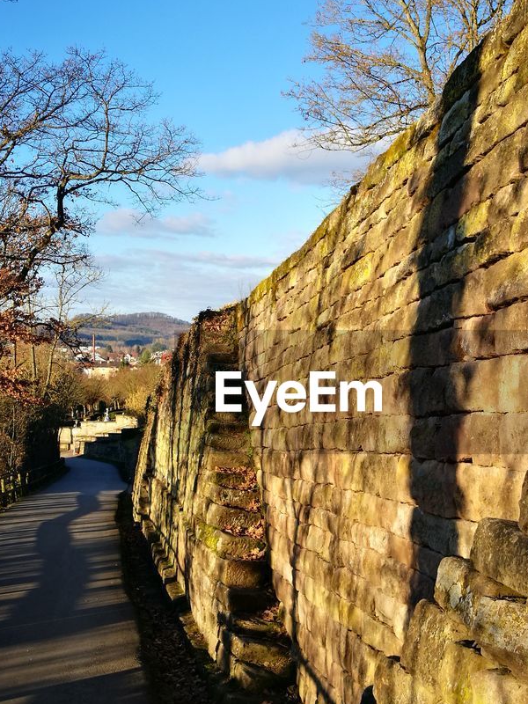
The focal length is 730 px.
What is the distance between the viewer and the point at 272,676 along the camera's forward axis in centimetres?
666

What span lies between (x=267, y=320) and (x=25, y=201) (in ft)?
47.2

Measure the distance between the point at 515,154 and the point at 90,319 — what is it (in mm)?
36525

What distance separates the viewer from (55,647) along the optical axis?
862cm

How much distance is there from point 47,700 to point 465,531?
526 cm

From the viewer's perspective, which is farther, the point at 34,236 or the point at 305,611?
the point at 34,236

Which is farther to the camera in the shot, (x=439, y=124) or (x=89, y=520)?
(x=89, y=520)

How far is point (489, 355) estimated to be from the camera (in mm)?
3291

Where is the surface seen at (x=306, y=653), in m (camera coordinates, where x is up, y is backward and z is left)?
(-2.71, -6.38, -0.38)

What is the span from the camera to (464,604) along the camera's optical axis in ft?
7.98

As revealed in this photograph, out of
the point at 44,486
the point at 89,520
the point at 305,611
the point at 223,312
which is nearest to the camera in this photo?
the point at 305,611

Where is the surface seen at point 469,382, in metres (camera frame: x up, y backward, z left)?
(-0.15, -3.49, -1.00)

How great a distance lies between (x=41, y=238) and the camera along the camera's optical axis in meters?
22.6

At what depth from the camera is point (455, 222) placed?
380cm

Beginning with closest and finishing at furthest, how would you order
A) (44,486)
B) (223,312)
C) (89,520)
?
1. (223,312)
2. (89,520)
3. (44,486)

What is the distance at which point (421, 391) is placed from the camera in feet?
13.4

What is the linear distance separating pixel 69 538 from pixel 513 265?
52.0 feet

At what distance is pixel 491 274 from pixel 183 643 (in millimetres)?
7699

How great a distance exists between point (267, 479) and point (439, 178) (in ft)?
17.9

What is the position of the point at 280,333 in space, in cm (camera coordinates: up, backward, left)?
(21, -860, -20)

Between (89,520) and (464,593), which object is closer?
(464,593)

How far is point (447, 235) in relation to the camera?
3.88 m

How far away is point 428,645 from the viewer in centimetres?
259
